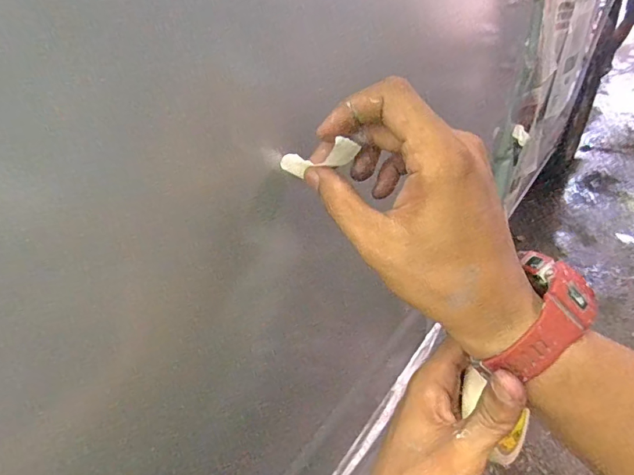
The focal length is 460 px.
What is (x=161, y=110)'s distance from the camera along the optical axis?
1.766 meters

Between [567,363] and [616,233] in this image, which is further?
[616,233]

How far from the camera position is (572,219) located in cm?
168.3

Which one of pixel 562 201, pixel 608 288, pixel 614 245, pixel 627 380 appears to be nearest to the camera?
pixel 627 380

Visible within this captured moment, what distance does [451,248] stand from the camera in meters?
0.226

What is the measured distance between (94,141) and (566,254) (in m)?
1.633

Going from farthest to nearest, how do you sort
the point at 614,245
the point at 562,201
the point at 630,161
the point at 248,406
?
the point at 630,161 > the point at 562,201 > the point at 614,245 > the point at 248,406

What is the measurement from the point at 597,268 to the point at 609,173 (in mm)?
791

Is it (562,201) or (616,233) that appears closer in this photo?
(616,233)

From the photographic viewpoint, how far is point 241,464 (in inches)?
25.23

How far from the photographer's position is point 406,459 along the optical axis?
271 millimetres

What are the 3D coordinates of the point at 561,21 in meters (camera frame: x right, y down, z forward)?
(0.469, -0.415, 0.874)

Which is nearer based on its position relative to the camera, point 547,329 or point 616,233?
point 547,329

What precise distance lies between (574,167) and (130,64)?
1.914m

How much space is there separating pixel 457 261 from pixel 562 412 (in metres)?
0.106

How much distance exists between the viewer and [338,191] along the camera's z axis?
0.848 ft

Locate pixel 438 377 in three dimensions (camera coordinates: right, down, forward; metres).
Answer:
(0.079, 0.092, 0.297)

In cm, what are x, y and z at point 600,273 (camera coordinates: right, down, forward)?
(89.8, 11.3, 144.1)

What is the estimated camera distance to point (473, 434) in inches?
9.84

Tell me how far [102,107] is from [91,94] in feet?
0.199

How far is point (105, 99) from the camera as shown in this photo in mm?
1638

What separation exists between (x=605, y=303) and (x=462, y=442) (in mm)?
1294

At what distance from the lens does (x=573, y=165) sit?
2053 mm
